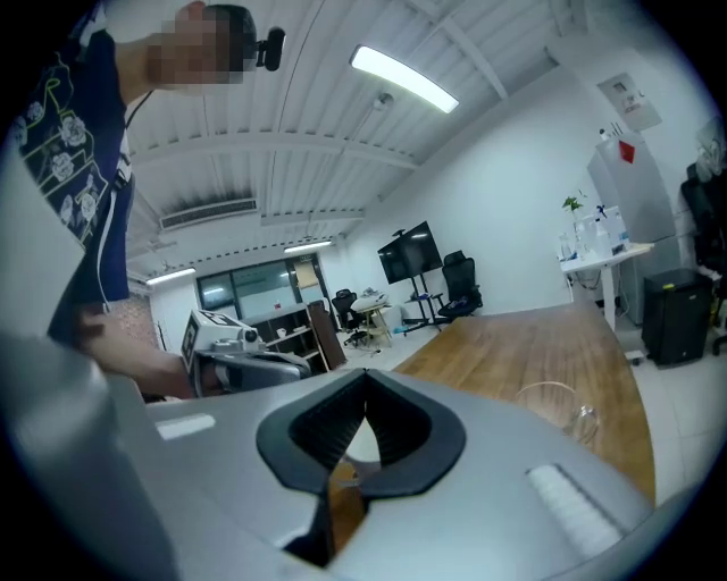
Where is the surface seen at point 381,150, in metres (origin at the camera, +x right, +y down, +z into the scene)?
(0.223, -2.039, 2.151)

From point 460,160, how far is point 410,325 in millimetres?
2936

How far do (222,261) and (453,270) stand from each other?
4978 mm

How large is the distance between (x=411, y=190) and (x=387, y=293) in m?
2.137

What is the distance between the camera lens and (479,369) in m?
0.371

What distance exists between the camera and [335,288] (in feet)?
14.719

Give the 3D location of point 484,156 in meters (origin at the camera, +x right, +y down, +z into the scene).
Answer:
(1.551, -1.727, 1.655)

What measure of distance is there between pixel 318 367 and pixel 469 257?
2.477m

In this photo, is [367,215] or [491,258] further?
[367,215]

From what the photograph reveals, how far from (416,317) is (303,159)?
10.662 feet

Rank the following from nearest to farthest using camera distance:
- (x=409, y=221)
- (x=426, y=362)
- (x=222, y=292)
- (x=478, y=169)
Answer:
(x=426, y=362), (x=478, y=169), (x=409, y=221), (x=222, y=292)

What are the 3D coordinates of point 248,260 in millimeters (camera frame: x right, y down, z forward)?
(-2960, -680, 3801)

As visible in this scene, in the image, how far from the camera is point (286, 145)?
59.34 inches

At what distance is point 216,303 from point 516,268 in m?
5.805

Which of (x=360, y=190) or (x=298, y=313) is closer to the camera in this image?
(x=298, y=313)

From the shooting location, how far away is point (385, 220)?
3.426m

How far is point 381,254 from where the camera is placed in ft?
11.136

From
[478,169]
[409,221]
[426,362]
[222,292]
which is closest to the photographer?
[426,362]

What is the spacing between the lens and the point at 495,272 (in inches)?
76.41

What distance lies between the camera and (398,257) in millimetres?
3035

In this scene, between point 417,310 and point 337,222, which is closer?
point 417,310

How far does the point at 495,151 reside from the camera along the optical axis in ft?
4.973

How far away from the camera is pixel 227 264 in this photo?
3.551 m
